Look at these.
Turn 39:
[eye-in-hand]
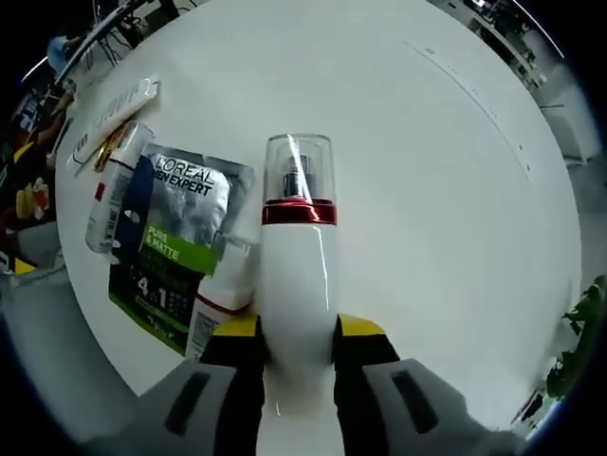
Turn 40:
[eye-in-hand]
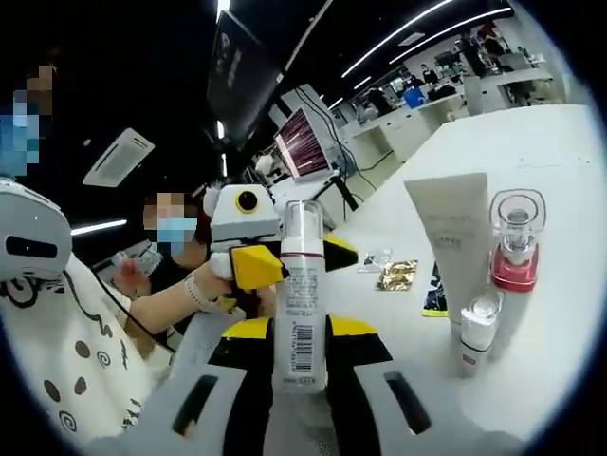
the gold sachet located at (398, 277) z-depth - 29.0 centimeters
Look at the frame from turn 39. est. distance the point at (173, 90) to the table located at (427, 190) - 26.4 centimeters
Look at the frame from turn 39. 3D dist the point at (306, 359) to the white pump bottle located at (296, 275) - 4.5 centimeters
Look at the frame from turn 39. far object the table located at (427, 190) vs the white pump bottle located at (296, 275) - The table
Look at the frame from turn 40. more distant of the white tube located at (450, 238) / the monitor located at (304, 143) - The monitor
